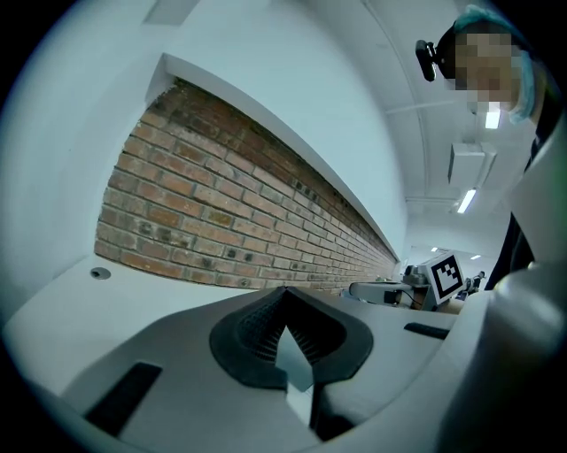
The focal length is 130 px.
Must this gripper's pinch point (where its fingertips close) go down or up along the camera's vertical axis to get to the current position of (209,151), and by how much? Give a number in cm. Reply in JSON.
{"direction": "up", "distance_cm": 31.9}

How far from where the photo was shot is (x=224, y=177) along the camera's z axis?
47.1 cm

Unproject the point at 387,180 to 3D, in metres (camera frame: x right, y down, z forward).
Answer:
(1.226, -0.516, 1.321)

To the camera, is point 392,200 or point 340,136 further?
point 392,200

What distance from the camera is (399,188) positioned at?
188.3 centimetres

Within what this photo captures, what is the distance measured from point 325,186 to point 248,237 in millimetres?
586

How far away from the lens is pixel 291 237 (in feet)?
2.305

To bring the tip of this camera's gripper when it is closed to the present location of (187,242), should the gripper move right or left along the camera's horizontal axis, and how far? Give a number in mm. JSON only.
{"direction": "left", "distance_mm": 352}

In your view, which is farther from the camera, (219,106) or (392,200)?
(392,200)

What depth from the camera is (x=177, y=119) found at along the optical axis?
1.081 feet

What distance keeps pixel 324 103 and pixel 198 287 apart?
1.027 m

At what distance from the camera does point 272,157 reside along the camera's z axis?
0.584 m

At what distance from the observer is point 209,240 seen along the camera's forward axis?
46.1cm

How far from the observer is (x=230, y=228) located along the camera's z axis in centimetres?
50.8

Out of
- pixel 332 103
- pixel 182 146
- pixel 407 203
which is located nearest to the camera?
pixel 182 146

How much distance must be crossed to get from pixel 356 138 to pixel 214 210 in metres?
0.975

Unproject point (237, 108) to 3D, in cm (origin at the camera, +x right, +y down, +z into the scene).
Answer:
(-17.5, -43.5, 39.8)

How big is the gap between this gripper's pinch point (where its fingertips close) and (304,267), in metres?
0.725

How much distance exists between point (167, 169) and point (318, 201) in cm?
75.7

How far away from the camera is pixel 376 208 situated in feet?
3.640

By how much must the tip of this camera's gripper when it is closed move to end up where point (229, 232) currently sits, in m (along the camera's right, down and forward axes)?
(-0.222, -0.018, 0.397)

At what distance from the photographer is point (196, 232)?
43.0 centimetres

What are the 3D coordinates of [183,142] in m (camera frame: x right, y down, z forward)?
(-0.353, -0.287, 0.363)

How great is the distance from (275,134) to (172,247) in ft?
1.946

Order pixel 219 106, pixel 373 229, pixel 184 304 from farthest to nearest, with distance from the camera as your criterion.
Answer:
pixel 373 229 → pixel 219 106 → pixel 184 304

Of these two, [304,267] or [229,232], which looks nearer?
[229,232]

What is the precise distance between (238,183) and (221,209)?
0.124 m
